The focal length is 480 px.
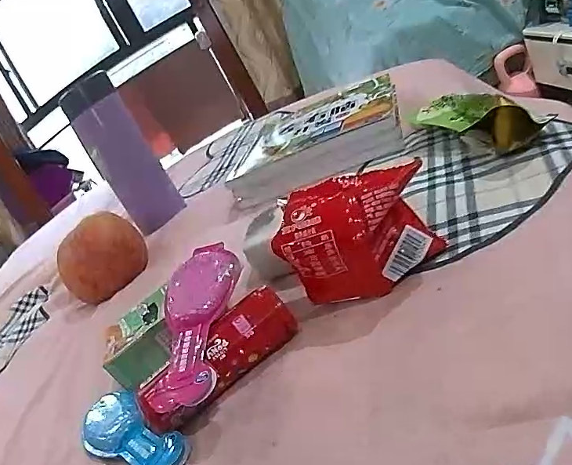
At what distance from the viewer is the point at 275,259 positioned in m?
0.293

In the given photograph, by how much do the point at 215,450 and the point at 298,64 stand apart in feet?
7.559

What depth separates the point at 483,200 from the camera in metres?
0.266

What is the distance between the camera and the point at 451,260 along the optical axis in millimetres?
233

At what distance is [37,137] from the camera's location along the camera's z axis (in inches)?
147.40

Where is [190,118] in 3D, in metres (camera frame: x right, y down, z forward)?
(-0.792, -0.953, 3.863)

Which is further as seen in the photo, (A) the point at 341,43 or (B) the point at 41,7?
(B) the point at 41,7

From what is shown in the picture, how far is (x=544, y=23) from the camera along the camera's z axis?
1398mm

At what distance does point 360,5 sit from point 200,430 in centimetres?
178.5

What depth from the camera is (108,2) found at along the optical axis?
11.447 ft

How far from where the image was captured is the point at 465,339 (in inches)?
7.23

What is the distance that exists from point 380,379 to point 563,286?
0.088m

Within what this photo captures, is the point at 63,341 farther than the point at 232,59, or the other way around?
the point at 232,59

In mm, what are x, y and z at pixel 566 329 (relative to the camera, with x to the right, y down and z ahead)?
(107, 33, 159)

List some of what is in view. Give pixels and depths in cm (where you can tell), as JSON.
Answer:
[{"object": "green wrapper", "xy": [476, 118]}, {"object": "green carton", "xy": [139, 345], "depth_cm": 27.3}, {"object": "pink bedspread", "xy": [523, 353], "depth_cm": 16.2}, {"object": "red snack bag", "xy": [358, 235], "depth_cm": 22.3}]

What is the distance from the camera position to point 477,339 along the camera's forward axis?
0.180 meters

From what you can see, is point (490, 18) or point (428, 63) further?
point (490, 18)
